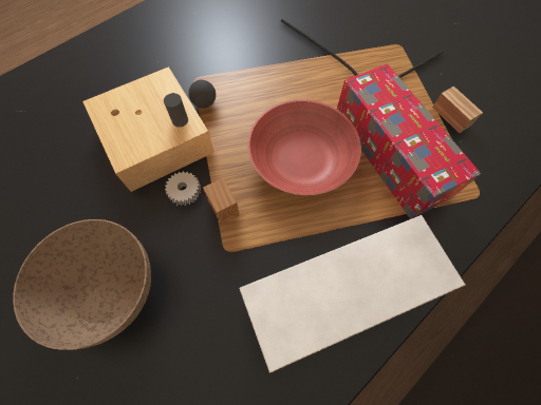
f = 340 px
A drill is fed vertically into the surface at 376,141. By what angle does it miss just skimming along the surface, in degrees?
0 deg.
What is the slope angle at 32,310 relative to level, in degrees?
75 deg.
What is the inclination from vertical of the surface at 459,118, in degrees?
1 deg.
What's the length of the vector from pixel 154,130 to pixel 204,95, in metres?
0.09 m.
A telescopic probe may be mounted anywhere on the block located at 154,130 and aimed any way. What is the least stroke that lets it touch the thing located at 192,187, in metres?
0.01 m.
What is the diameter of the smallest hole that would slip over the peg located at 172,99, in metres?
0.02 m.
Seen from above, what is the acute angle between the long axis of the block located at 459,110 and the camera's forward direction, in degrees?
33 deg.
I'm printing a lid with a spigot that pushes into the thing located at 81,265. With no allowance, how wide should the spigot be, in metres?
0.13 m.
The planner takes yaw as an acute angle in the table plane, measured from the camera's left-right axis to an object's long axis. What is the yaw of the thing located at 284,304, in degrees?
22 deg.
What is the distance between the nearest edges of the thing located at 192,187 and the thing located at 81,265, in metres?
0.07 m.
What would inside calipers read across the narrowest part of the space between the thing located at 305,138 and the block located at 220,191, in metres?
0.04 m.
